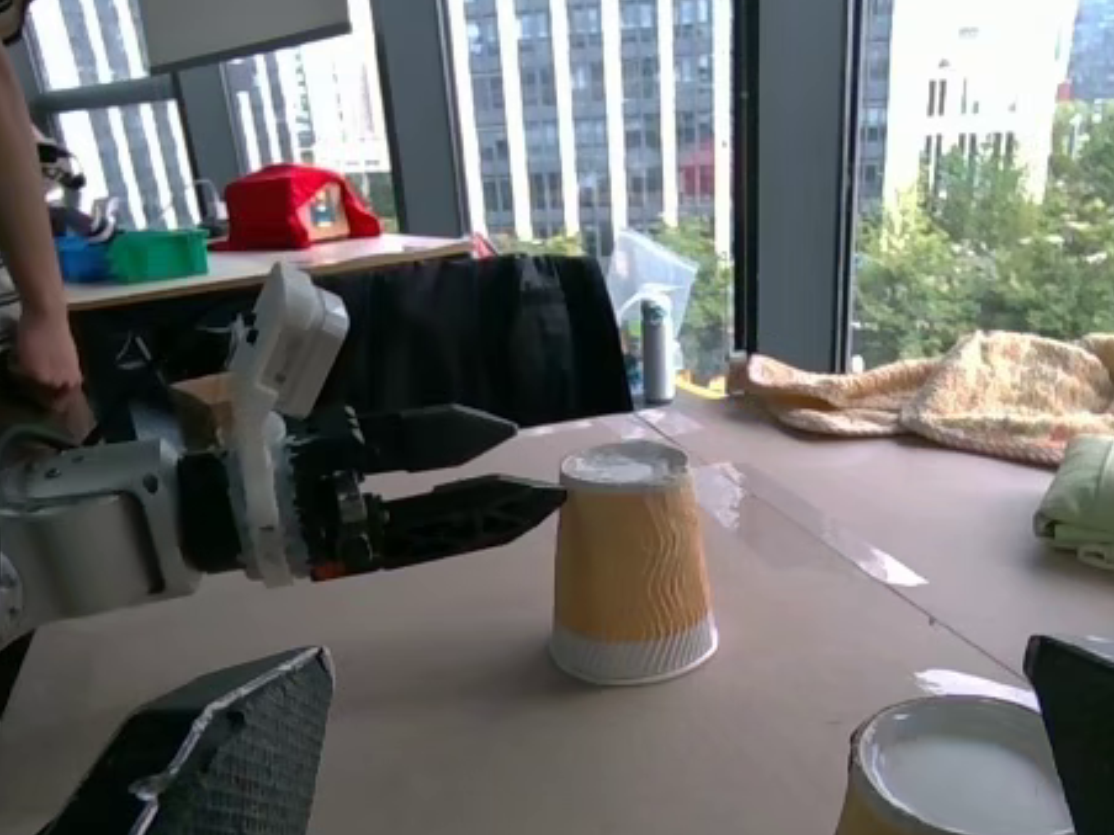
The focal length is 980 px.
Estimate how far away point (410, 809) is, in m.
0.331
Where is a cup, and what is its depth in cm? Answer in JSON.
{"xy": [632, 597], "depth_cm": 38.4}
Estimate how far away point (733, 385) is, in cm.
80.9
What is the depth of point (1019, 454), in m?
0.634
